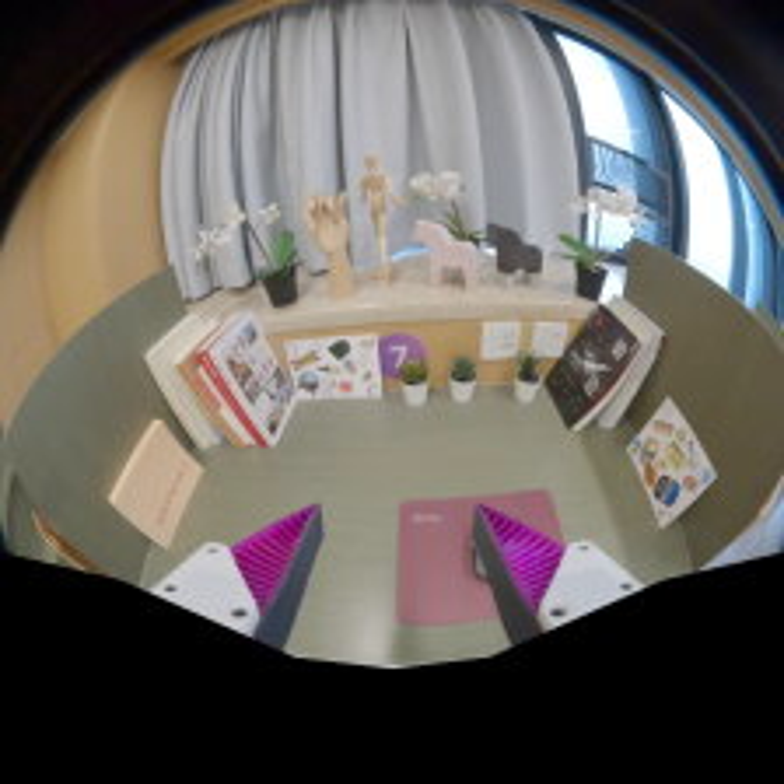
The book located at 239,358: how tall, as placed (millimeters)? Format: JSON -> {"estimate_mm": 235}
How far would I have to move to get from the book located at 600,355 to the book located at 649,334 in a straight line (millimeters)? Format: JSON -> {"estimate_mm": 127}
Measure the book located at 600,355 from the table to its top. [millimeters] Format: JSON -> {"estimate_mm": 207}
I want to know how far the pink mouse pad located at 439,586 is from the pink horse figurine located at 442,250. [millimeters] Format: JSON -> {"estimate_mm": 631}
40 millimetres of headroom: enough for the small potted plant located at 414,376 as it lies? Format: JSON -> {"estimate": false}
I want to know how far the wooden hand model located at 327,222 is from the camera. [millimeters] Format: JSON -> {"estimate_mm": 557}
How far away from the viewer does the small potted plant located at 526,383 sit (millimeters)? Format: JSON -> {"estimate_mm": 621}
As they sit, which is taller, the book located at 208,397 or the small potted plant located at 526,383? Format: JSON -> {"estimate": "book"}
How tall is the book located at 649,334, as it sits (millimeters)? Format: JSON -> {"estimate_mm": 239}
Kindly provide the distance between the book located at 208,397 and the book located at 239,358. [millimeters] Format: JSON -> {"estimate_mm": 102}
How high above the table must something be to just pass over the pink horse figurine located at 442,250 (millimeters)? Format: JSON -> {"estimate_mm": 359}
